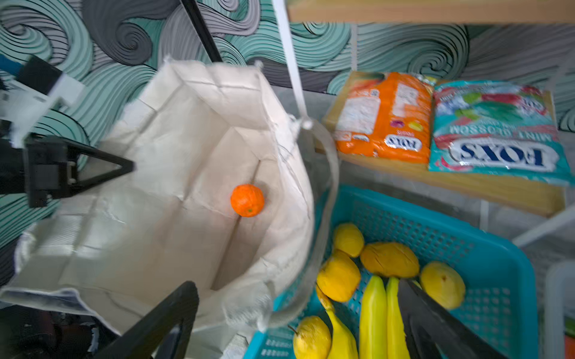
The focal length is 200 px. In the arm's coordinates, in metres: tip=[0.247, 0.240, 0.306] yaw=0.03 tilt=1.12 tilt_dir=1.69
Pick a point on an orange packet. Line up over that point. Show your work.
Orange packet: at (382, 127)
Where the gripper would land: (324, 323)
Error right in the picture ~ 0.109 m
Error up in the picture ~ 0.206 m
Picture right, in the arm's axes = (cos(yaw), sin(yaw)) = (cos(0.03), sin(0.03)) = (1.000, 0.030)
Picture up, in the arm's axes = (-sin(yaw), cos(yaw)) = (-0.030, 1.000)
Move = error right * picture right + error up * picture up = 0.109 * (1.000, 0.030) + 0.206 * (-0.030, 1.000) = (0.103, 0.209) m
Target = tip + move = (0.247, 0.240) + (0.103, 0.209) = (0.350, 0.449) m
Length of the move = sqrt(0.103**2 + 0.209**2) = 0.233 m
Lined up before the move (within 0.02 m)? 0.233 >= 0.02, so no
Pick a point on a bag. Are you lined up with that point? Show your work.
Bag: at (152, 231)
Where the gripper would land: (324, 323)
Error right in the picture ~ -0.260 m
Error up in the picture ~ 0.117 m
Picture right, in the arm's axes = (cos(yaw), sin(yaw)) = (cos(0.03), sin(0.03)) = (1.000, 0.030)
Picture up, in the arm's axes = (-sin(yaw), cos(yaw)) = (-0.030, 1.000)
Move = error right * picture right + error up * picture up = -0.260 * (1.000, 0.030) + 0.117 * (-0.030, 1.000) = (-0.264, 0.109) m
Target = tip + move = (0.247, 0.240) + (-0.264, 0.109) = (-0.017, 0.349) m
Length of the move = sqrt((-0.264)**2 + 0.109**2) = 0.286 m
Lined up (within 0.02 m)? 0.286 >= 0.02, so no
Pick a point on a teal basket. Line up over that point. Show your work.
Teal basket: at (498, 309)
Where the gripper would land: (324, 323)
Error right in the picture ~ 0.207 m
Error up in the picture ~ 0.007 m
Picture right, in the arm's axes = (cos(yaw), sin(yaw)) = (cos(0.03), sin(0.03)) = (1.000, 0.030)
Picture up, in the arm's axes = (-sin(yaw), cos(yaw)) = (-0.030, 1.000)
Move = error right * picture right + error up * picture up = 0.207 * (1.000, 0.030) + 0.007 * (-0.030, 1.000) = (0.207, 0.013) m
Target = tip + move = (0.247, 0.240) + (0.207, 0.013) = (0.454, 0.253) m
Length of the move = sqrt(0.207**2 + 0.013**2) = 0.207 m
Lined up before the move (within 0.02 m)? 0.207 >= 0.02, so no
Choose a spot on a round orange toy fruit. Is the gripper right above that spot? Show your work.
Round orange toy fruit: at (246, 199)
Where the gripper would land: (324, 323)
Error right in the picture ~ -0.139 m
Error up in the picture ~ 0.200 m
Picture right, in the arm's axes = (cos(yaw), sin(yaw)) = (cos(0.03), sin(0.03)) = (1.000, 0.030)
Picture up, in the arm's axes = (-sin(yaw), cos(yaw)) = (-0.030, 1.000)
Move = error right * picture right + error up * picture up = -0.139 * (1.000, 0.030) + 0.200 * (-0.030, 1.000) = (-0.145, 0.196) m
Target = tip + move = (0.247, 0.240) + (-0.145, 0.196) = (0.102, 0.436) m
Length of the move = sqrt((-0.145)**2 + 0.196**2) = 0.244 m
Lined up (within 0.02 m)? 0.244 >= 0.02, so no
